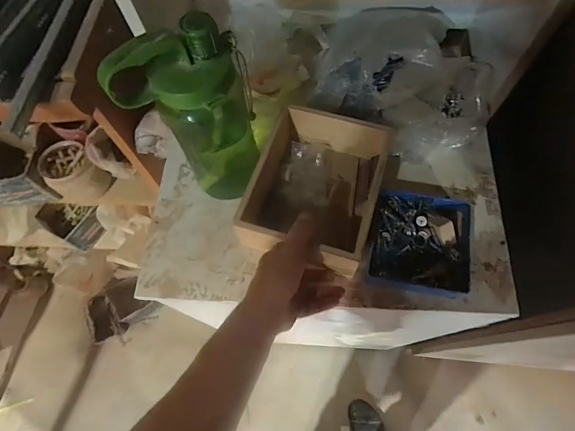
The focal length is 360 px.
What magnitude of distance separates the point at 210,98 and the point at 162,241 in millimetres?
265

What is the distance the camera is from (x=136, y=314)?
1.40 m

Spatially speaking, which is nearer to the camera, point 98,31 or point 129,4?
point 129,4

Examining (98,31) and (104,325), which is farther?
(104,325)

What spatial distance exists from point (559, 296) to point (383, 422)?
96.9 cm

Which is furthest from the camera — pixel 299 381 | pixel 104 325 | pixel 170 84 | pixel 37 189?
pixel 104 325

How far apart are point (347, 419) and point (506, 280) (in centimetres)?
102.4

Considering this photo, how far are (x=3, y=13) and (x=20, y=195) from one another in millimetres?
376

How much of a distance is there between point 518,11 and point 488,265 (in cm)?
35.4

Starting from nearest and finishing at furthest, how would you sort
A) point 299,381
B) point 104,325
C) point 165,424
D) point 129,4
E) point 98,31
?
1. point 165,424
2. point 129,4
3. point 98,31
4. point 299,381
5. point 104,325

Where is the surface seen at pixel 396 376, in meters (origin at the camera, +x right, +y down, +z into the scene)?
(0.396, 0.580, 1.279)

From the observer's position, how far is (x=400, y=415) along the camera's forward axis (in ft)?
4.05

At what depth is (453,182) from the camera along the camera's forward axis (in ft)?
1.85

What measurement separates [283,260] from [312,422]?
3.377ft

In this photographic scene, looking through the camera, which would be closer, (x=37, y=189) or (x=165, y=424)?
(x=165, y=424)

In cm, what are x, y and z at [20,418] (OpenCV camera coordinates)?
(-97.1, 74.3, 138.1)

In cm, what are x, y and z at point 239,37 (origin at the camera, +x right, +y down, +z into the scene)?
(-8.1, -30.8, 62.9)

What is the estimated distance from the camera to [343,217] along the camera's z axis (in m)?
0.55

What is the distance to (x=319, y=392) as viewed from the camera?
4.003 ft

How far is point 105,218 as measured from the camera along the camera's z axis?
1.07 m

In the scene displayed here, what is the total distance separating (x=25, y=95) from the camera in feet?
1.56

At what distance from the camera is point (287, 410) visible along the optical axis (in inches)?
47.83

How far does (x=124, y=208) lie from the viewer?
3.182 ft
